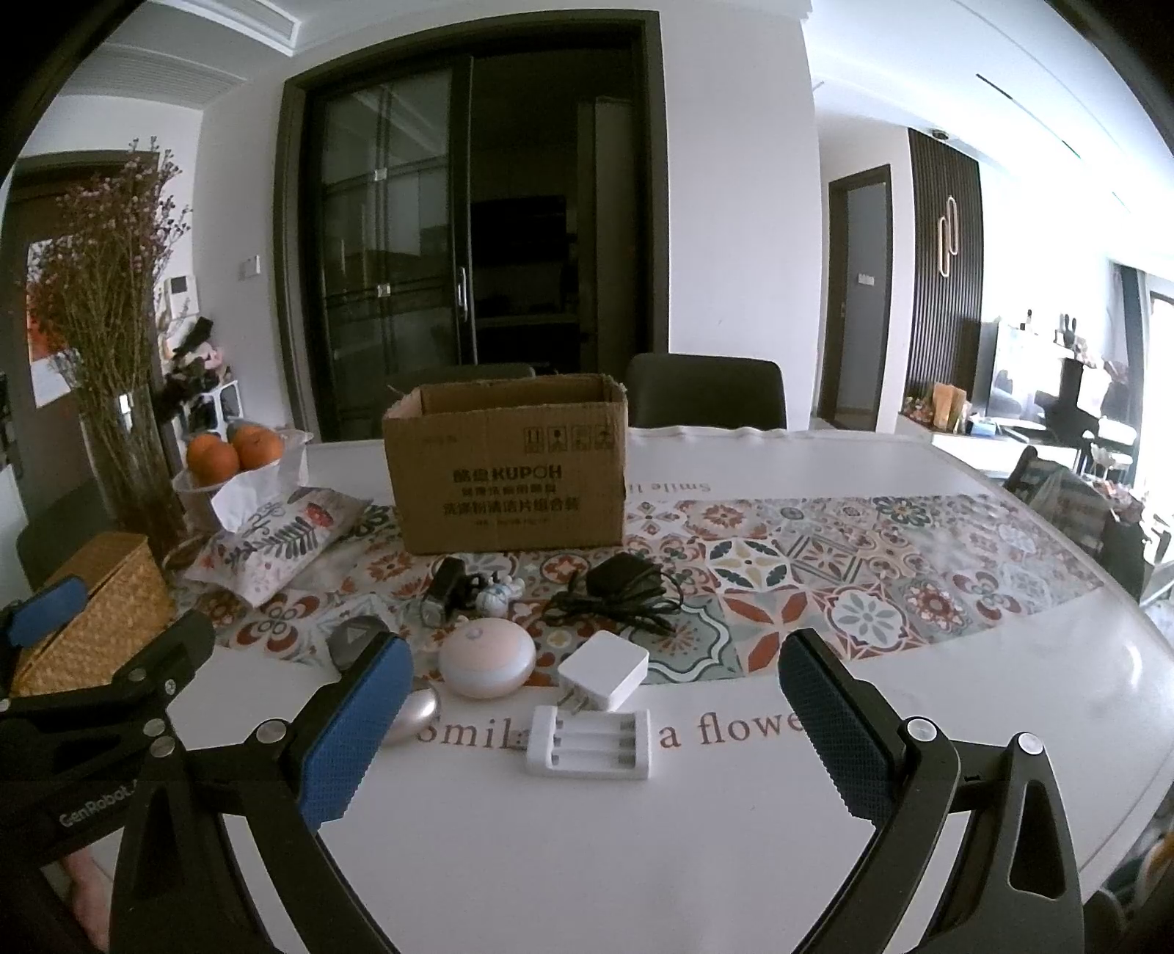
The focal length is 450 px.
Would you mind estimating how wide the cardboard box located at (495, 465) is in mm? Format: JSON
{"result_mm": 220}
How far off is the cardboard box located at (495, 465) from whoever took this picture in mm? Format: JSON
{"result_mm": 402}
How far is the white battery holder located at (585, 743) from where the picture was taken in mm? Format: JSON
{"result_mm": 253}
